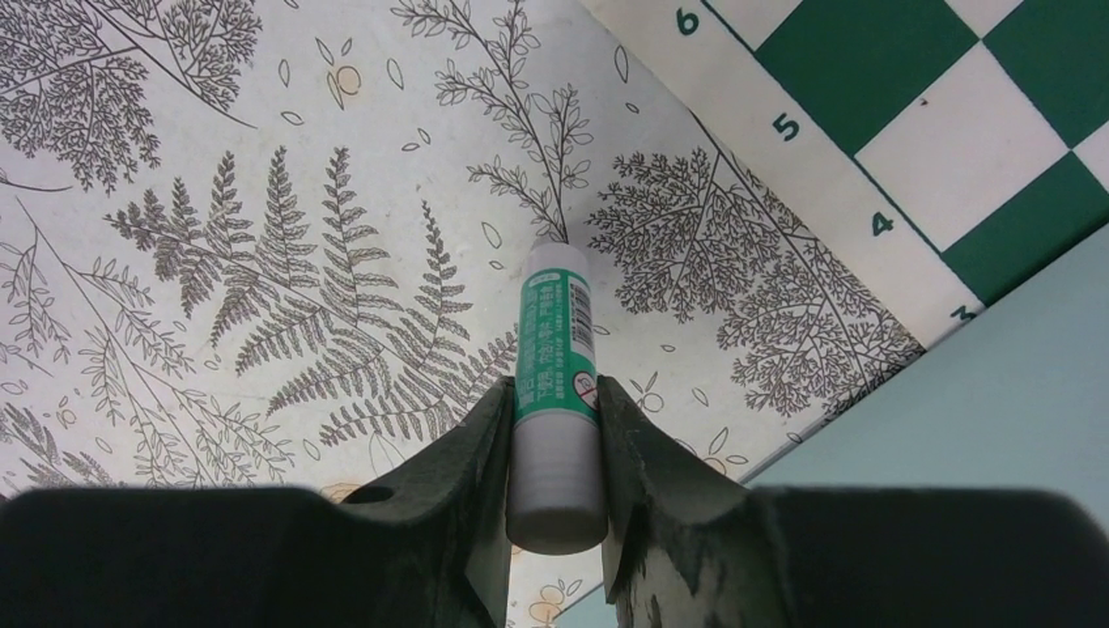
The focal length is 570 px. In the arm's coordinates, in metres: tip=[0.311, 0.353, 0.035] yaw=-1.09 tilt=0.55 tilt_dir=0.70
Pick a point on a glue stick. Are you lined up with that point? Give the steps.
Glue stick: pixel (556, 510)
Spot straight below the gripper: (556, 389)
Offset right in the image ≈ 0.007 m
Offset up in the image ≈ 0.001 m
Image right, in the arm's axes = (cos(yaw), sin(yaw)) = (cos(-1.09), sin(-1.09)) = (0.462, -0.887)
Image up, in the arm's axes = (-sin(yaw), cos(yaw)) = (0.887, 0.462)
Move = offset right × image right + offset up × image up = 0.007 × (0.462, -0.887) + 0.001 × (0.887, 0.462) = (0.004, -0.006) m
Target = tip + move = (0.311, 0.353) + (0.004, -0.006) = (0.315, 0.347) m
Length of the move = √(0.004² + (-0.006)²) = 0.007 m
Lined up (within 0.02 m)? 0.007 < 0.02, so yes
